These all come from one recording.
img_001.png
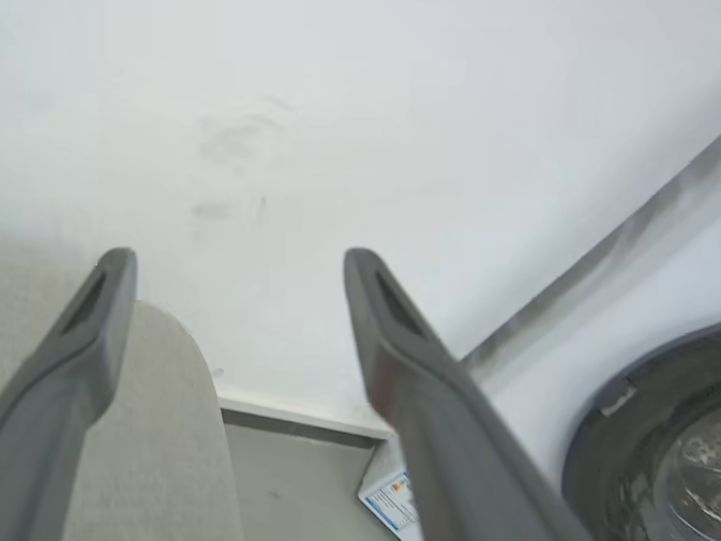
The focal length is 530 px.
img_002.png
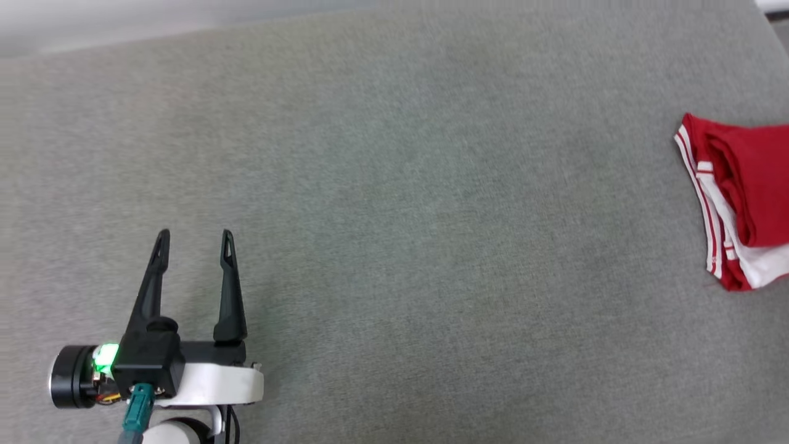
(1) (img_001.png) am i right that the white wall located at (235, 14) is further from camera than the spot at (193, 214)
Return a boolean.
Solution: False
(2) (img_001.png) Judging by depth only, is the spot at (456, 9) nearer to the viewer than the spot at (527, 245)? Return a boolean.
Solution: True
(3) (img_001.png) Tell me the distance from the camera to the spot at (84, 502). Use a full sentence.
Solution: The camera sees the spot at (84, 502) at a depth of 10.5 inches.
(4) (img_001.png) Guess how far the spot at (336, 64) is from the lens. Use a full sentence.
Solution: The distance between the lens and the spot at (336, 64) is 18.9 inches.
